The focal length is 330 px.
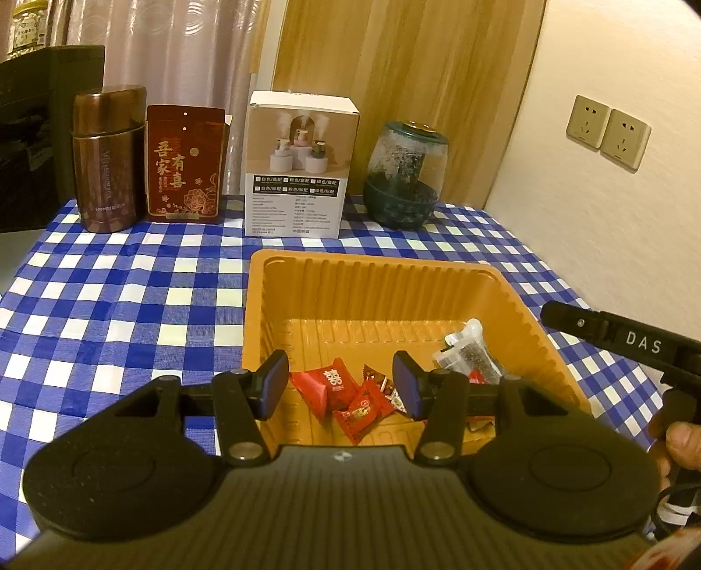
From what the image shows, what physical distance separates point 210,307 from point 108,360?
119mm

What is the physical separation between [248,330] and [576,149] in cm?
61.1

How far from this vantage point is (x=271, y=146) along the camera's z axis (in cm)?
36.4

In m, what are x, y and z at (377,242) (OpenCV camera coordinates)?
(0.052, -0.051, 0.473)

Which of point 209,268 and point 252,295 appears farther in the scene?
point 209,268

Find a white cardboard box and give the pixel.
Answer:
(298, 176)

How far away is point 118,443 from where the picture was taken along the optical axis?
52mm

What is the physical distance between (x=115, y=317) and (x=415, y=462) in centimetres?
31.4

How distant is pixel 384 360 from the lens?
302 millimetres

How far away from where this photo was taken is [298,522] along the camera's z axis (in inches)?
1.64

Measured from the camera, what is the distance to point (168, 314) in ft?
0.946

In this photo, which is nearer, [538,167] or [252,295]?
[252,295]

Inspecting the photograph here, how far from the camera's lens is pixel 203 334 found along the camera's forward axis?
28.1 cm

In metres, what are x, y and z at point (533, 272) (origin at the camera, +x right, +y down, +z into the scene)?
(0.338, -0.008, 0.507)

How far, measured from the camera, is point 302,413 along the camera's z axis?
23.8cm

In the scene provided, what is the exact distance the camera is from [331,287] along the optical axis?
12.48 inches

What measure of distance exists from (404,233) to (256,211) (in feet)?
0.772

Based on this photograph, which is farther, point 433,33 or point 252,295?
point 433,33

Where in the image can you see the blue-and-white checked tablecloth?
[110,298]

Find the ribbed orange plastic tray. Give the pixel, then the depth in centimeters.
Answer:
(381,285), 32.6 centimeters
